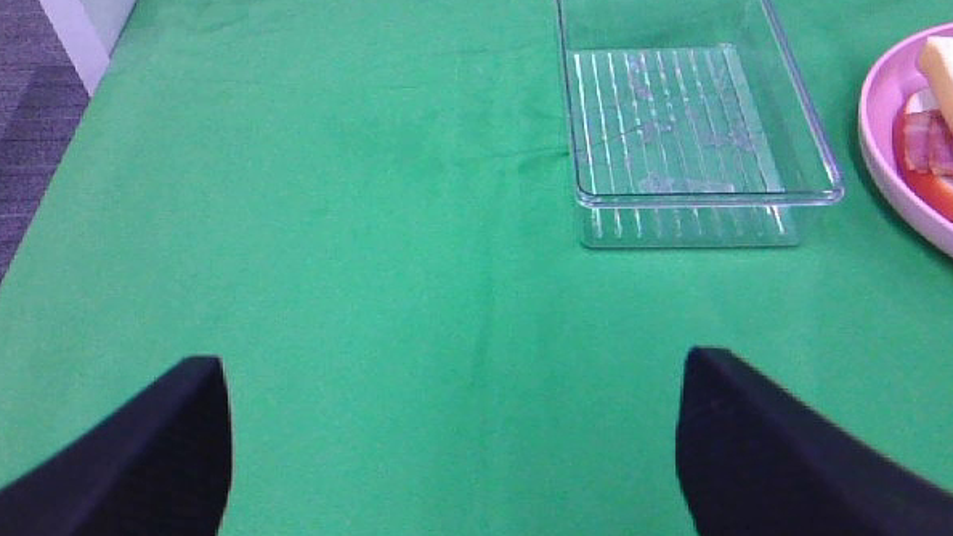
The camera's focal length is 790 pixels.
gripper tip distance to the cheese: 17.6 inches.
